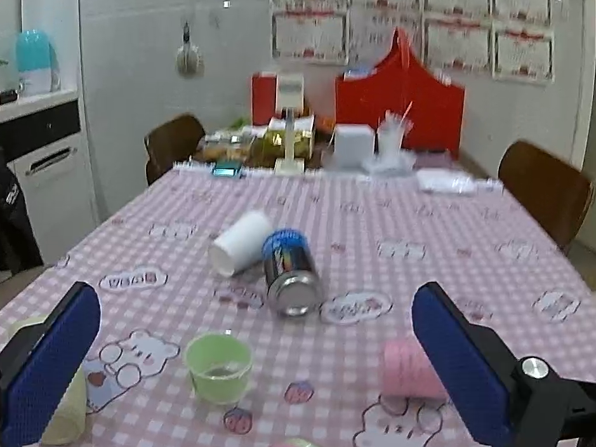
**Question:** How broad is the white paper cup at (236, 251)?
1. 40 millimeters 2. 60 millimeters 3. 90 millimeters
**Answer:** 2

**Question:** how long is the white paper cup at (236, 251)
1. 103 millimeters 2. 151 millimeters 3. 221 millimeters
**Answer:** 1

**Question:** For the white paper cup at (236, 251) and the pink cup at (409, 374), whose distance to the camera is larger?
1. the white paper cup 2. the pink cup
**Answer:** 1

